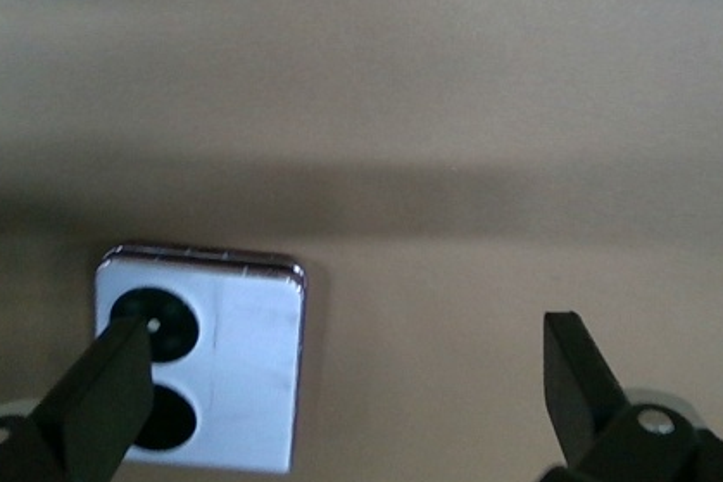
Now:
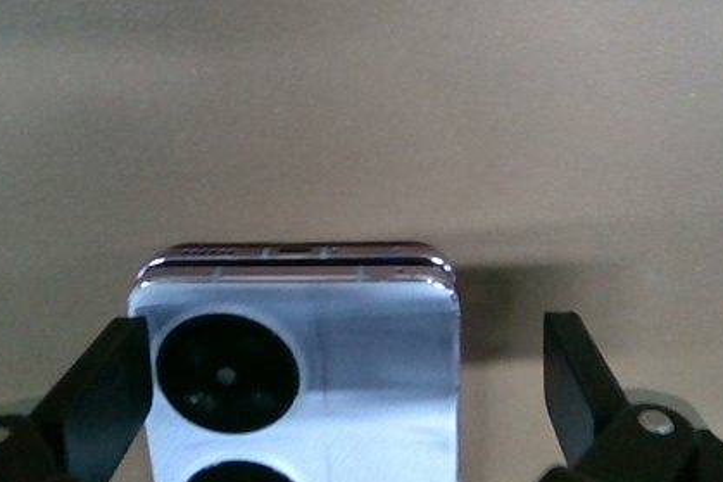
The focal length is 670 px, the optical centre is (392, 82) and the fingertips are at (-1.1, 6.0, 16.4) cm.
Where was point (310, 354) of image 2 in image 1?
[208, 319]
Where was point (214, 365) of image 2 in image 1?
[147, 317]
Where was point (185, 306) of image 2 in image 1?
[133, 281]
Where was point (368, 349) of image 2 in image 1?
[244, 320]
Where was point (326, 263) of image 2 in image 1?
[224, 262]
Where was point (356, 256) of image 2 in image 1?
[244, 259]
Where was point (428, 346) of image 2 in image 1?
[282, 321]
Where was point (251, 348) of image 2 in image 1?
[171, 310]
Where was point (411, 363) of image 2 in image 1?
[270, 331]
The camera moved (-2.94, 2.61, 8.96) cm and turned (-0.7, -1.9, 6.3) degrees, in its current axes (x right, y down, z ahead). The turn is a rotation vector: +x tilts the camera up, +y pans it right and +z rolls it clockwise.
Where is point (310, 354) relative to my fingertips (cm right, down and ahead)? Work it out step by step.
Match in image 1: (208, 319)
Lens distortion: small
With the camera's turn undone = (208, 319) rotated by (0.7, 1.9, -6.3) degrees = (259, 325)
Disparity in x = 259 - 310 = -51 px
Pixels from centre = 259 - 392 = -133 px
Depth = (focal length * move right - pixels from centre * move ahead) / disparity = (670 * (-2.94) - (-133) * 8.96) / (-51) = (-1969.8 - (-1191.68)) / (-51) = -778.12 / (-51) = 15.3 cm
Right of the camera = (x - centre x) * depth / focal length = (310 - 392) * 15.3 / 670 = -1.9 cm
Down from the camera = (y - centre y) * depth / focal length = (354 - 82) * 15.3 / 670 = 6.2 cm
From the fingertips = (right, down, depth) - fingertips = (-1.9, 6.2, 15.3) - (-1.1, 6.0, 16.4) = (-0.8, 0.2, -1.1) cm
Between the fingers? yes
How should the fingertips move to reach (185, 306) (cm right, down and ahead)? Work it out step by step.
Match in image 1: (133, 281)
Lens distortion: small
With the camera's turn undone = (133, 281) rotated by (0.7, 1.9, -6.3) degrees = (182, 295)
Disparity in y = 295 - 306 = -11 px
Pixels from centre = 295 - 82 = 213 px
Depth = (focal length * move down - pixels from centre * move ahead) / disparity = (670 * 2.61 - 213 * 8.96) / (-11) = (1748.7 - 1908.48) / (-11) = -159.78 / (-11) = 14.5 cm
Right of the camera = (x - centre x) * depth / focal length = (185 - 392) * 14.5 / 670 = -4.5 cm
Down from the camera = (y - centre y) * depth / focal length = (306 - 82) * 14.5 / 670 = 4.8 cm
From the fingertips = (right, down, depth) - fingertips = (-4.5, 4.8, 14.5) - (-1.1, 6.0, 16.4) = (-3.4, -1.2, -1.9) cm
Between the fingers? maybe
